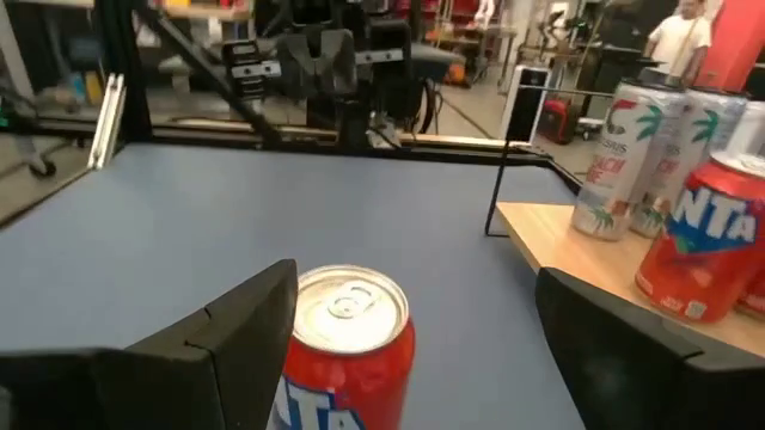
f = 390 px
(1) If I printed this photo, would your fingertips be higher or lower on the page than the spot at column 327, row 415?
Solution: Higher.
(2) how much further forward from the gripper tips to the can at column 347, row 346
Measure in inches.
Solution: 0.9 in.
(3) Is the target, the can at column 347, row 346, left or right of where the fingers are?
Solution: Left.
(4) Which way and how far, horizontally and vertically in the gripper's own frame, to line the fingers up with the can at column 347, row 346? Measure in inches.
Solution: Left 1.0 in and down 1.6 in.
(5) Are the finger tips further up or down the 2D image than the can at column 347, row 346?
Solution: Up.
